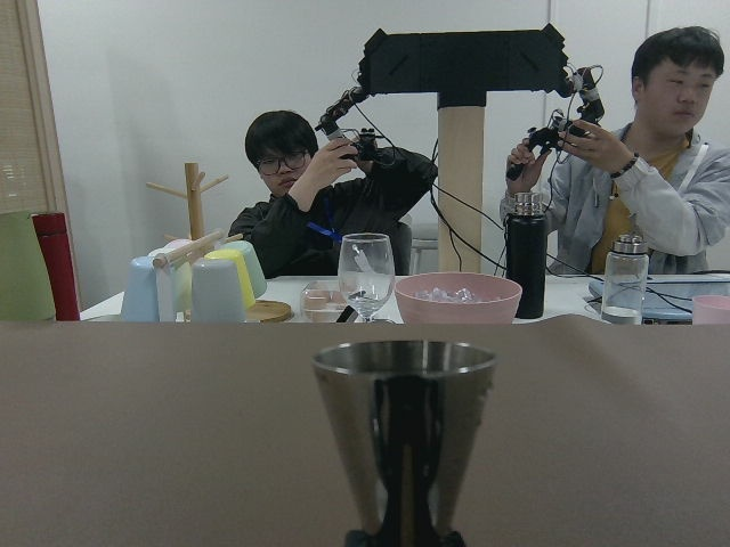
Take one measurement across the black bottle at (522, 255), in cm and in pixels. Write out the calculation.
Real size ≈ 6.7 cm
Endpoints: (507, 255), (545, 255)
Apparent size = 545 − 507 = 38 px
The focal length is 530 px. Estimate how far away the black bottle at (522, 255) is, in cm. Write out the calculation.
Depth = focal length × real size ÷ apparent size = 530 × 6.7 ÷ 38 = 93.4 cm
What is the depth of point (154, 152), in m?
2.48
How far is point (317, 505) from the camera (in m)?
0.31
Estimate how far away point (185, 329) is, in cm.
62.6
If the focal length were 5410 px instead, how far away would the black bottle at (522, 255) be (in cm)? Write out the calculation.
Depth = focal length × real size ÷ apparent size = 5410 × 6.7 ÷ 38 = 953.9 cm
